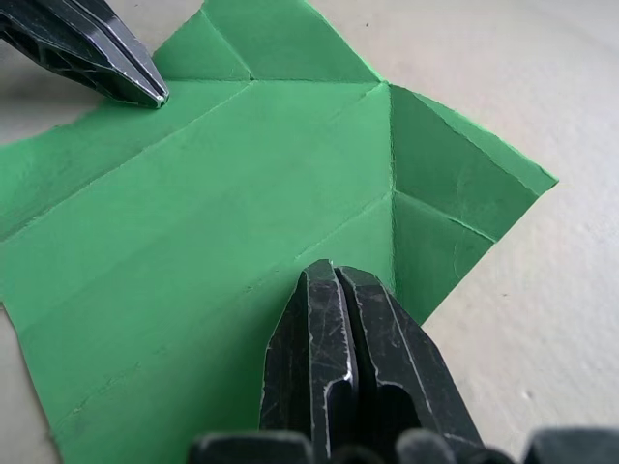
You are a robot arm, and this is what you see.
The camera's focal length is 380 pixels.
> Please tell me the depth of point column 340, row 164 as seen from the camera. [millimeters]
125
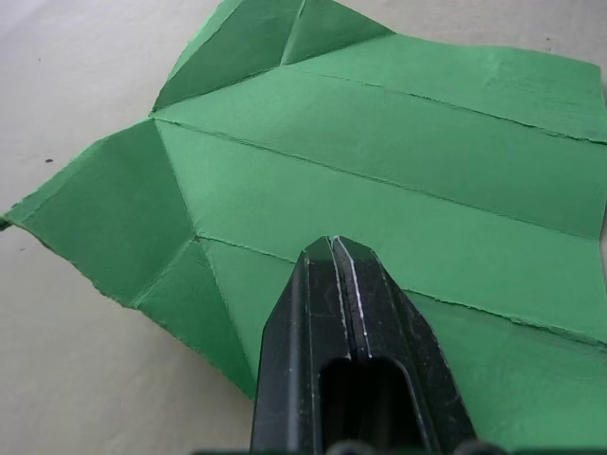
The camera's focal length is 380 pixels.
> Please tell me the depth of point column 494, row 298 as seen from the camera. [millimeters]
94
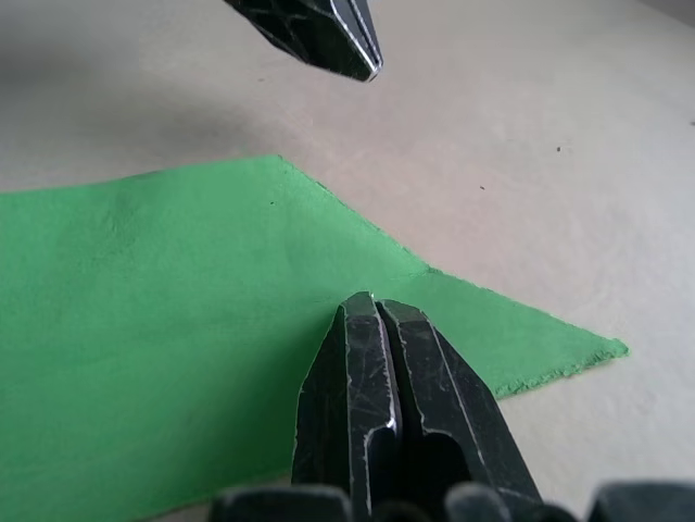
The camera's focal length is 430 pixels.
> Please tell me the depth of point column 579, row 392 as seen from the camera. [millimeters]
99
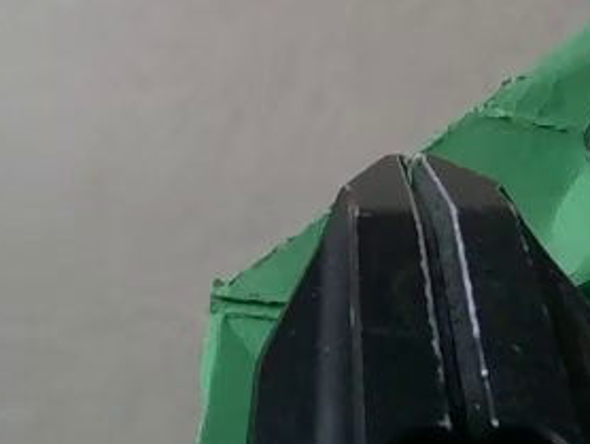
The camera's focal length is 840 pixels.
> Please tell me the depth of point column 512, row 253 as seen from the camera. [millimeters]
70
